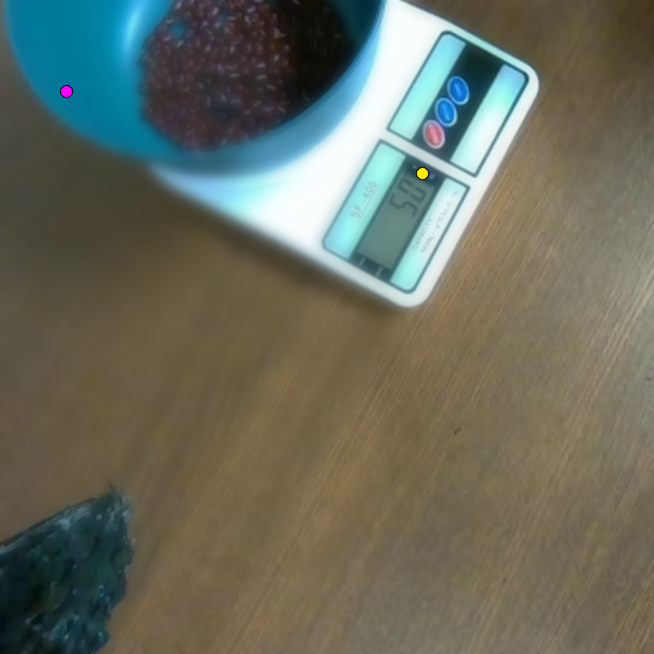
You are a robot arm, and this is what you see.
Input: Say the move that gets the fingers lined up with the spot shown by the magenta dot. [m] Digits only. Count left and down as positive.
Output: +0.154, -0.052
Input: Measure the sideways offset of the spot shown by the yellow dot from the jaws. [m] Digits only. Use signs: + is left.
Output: -0.006
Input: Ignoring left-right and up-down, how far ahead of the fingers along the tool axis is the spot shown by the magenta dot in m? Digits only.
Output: 0.210
